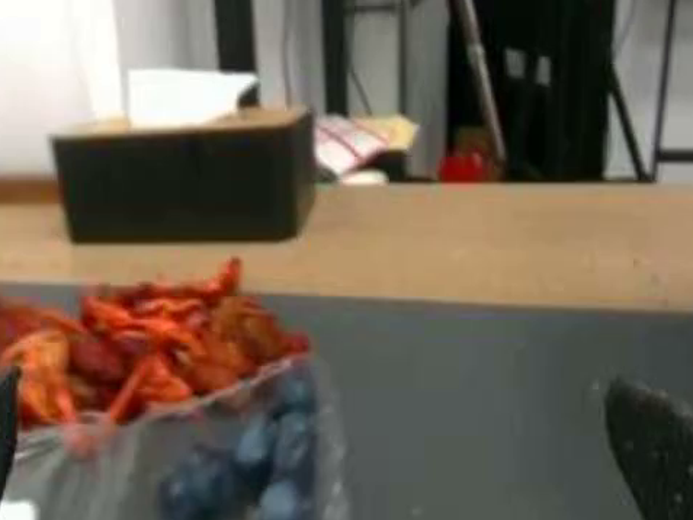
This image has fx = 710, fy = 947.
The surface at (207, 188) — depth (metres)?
0.617 m
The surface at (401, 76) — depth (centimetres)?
179.3 cm
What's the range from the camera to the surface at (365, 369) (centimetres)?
43.0 cm
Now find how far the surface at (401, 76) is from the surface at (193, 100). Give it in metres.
1.201 m
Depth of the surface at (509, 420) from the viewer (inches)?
15.0 in
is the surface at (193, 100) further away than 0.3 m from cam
yes
